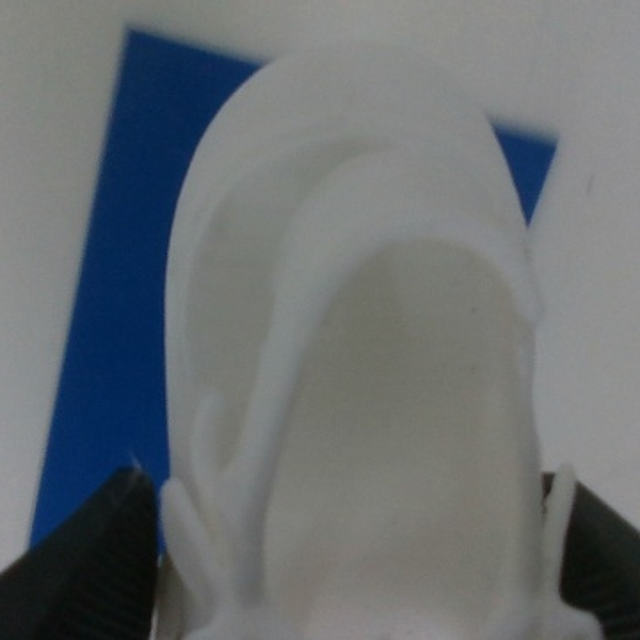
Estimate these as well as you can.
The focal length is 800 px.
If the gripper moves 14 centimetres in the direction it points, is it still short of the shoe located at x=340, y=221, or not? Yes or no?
No.
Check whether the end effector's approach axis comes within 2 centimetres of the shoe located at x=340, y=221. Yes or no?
No.
